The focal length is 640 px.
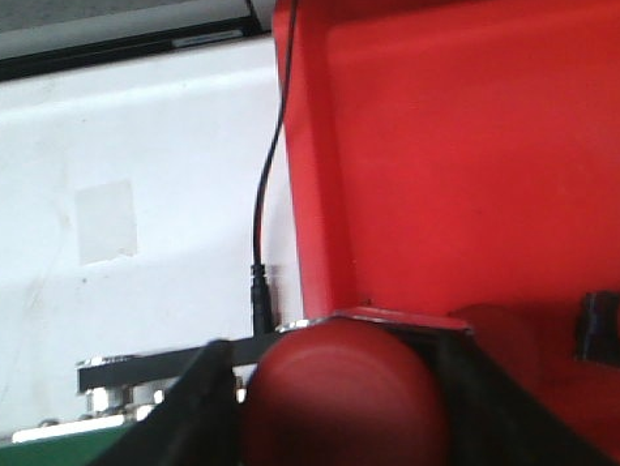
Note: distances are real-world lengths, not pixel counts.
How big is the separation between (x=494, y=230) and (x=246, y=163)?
5.11 inches

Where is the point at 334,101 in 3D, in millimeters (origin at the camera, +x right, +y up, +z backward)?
(13, 69, -332)

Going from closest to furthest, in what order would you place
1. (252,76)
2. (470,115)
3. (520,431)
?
(520,431)
(470,115)
(252,76)

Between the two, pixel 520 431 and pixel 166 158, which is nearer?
pixel 520 431

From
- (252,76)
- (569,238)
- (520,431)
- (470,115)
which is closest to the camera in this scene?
(520,431)

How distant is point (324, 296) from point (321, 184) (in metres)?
0.053

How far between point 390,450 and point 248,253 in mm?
232

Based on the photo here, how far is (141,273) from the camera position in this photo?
329 millimetres

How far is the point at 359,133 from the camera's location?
328 mm

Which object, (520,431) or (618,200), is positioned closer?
(520,431)

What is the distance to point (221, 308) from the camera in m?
0.319

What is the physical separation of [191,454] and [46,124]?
0.314 meters

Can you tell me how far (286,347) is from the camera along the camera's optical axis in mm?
104

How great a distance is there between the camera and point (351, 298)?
0.995 ft

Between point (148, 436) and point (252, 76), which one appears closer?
point (148, 436)

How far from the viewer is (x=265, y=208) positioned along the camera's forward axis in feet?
1.068

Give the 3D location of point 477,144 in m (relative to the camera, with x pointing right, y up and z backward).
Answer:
(0.084, 0.044, -0.319)

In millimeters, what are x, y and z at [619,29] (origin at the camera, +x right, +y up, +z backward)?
(157, 103, -321)

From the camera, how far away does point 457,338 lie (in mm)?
110

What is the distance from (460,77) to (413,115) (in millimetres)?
32

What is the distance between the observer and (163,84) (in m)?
0.351

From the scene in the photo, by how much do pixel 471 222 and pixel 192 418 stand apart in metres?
0.244

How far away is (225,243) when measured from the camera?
0.327 metres
